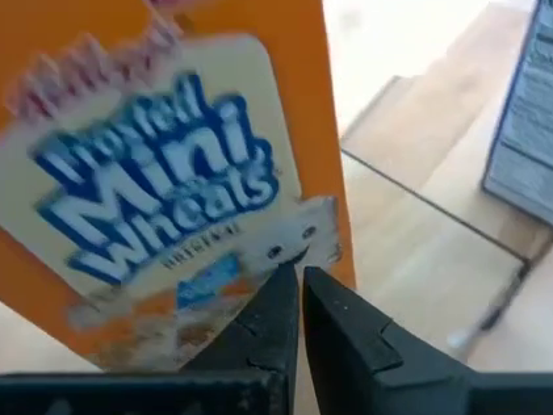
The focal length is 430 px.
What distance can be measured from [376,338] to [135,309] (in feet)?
0.193

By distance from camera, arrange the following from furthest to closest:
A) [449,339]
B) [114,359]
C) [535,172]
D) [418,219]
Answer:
[535,172] → [418,219] → [449,339] → [114,359]

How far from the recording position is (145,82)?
67 millimetres

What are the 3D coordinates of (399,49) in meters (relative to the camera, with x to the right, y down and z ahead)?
(0.082, -0.105, 0.285)

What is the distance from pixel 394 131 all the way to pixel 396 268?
0.389ft

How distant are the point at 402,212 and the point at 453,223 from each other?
1.8 centimetres

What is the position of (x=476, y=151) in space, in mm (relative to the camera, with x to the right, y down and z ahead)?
(105, -29, 227)

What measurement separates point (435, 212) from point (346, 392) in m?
0.103

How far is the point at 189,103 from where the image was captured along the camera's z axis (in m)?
0.073

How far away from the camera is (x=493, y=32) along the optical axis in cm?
28.2

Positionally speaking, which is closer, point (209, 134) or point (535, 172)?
point (209, 134)

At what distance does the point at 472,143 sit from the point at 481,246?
0.102m

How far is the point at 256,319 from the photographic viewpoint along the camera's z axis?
0.244 feet

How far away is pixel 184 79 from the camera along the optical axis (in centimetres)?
7.0

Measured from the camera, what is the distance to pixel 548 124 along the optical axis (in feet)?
0.531

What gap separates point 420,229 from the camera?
0.154 metres

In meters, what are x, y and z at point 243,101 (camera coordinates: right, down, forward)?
(-0.006, -0.019, 0.078)

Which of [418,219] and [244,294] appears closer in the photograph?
[244,294]

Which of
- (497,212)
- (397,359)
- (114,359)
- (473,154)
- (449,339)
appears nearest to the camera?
(397,359)

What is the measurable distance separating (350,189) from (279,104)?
92mm

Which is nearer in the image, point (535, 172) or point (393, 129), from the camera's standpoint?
point (535, 172)

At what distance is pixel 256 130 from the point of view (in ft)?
0.273

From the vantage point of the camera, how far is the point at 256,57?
0.240 ft
